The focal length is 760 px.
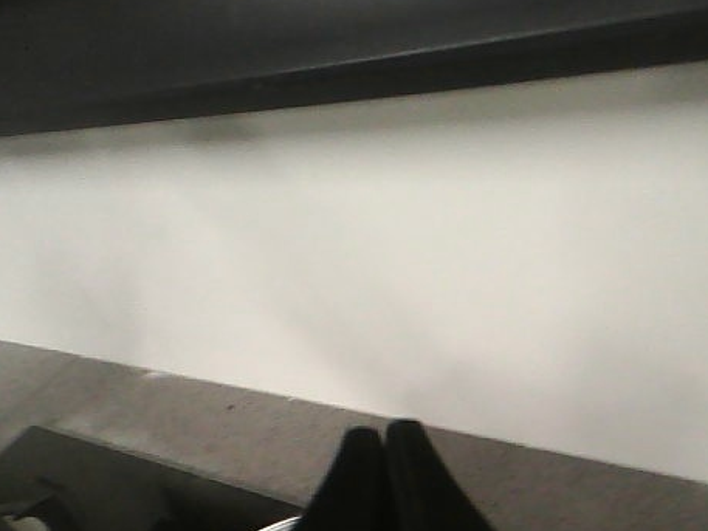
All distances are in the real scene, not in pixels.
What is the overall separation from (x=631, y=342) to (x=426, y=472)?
0.40 metres

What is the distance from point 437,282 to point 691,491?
0.698 ft

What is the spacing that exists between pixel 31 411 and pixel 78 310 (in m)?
0.14

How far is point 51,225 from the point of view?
719mm

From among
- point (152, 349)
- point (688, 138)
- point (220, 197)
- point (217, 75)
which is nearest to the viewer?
point (688, 138)

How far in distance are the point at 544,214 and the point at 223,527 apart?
0.35m

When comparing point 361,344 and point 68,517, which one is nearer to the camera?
point 361,344

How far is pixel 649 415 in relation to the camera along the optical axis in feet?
1.60

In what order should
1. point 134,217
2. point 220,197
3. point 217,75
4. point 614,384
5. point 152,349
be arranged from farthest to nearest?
point 152,349 > point 134,217 > point 220,197 > point 614,384 > point 217,75

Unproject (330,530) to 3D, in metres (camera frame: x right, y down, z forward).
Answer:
(-0.002, 0.028, 0.081)

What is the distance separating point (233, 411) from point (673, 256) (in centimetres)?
45.0

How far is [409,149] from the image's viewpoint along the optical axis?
0.47 m

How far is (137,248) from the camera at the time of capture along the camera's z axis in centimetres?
66.5

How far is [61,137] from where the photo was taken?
635 mm

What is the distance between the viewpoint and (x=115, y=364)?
2.826 ft

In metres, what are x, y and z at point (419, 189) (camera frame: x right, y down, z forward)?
(0.041, -0.048, 0.479)

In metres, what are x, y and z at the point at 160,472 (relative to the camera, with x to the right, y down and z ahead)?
(-0.171, 0.184, 0.680)

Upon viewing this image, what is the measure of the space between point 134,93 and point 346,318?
0.22 meters

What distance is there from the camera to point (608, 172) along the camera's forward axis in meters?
0.41

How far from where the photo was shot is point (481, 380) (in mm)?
549

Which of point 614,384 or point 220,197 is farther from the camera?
point 220,197

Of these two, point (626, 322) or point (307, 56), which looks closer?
point (307, 56)

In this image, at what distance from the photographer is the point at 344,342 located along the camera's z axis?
0.60m
